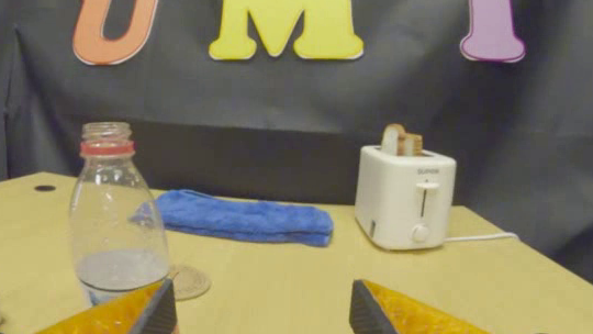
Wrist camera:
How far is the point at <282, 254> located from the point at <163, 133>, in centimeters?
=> 43.9 centimetres
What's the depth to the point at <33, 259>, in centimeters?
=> 35.5 centimetres
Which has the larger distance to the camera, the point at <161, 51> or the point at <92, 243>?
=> the point at <161, 51>
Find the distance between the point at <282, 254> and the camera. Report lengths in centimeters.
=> 49.2 centimetres
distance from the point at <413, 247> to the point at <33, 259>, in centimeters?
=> 52.5 centimetres
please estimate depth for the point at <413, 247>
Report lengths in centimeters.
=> 50.2 centimetres
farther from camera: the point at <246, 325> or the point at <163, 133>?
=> the point at <163, 133>
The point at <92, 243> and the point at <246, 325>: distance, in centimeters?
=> 20.0 centimetres
